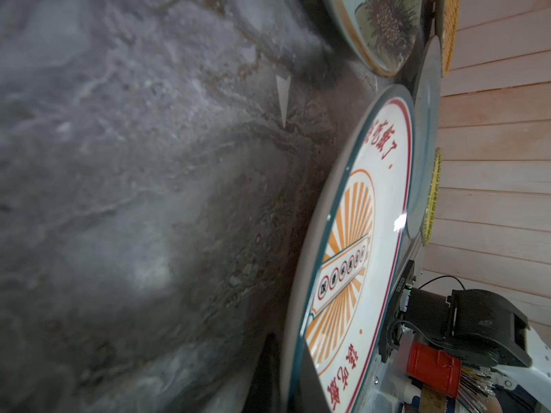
[request] hey which is further back, the sunburst plate at (354, 232) or pixel (442, 165)
[reply] pixel (442, 165)
[request] distance camera pixel (399, 329)
[reply] ~33.5 cm
[request] I want the one farther from the camera, pixel (141, 236) or pixel (255, 75).
[reply] pixel (255, 75)
[request] Say whether pixel (189, 54) sits closer to the lens than pixel (475, 69) does.
[reply] yes
[request] How far is pixel (170, 396) from me, looking through this camera?
[reply] ~7.3 cm
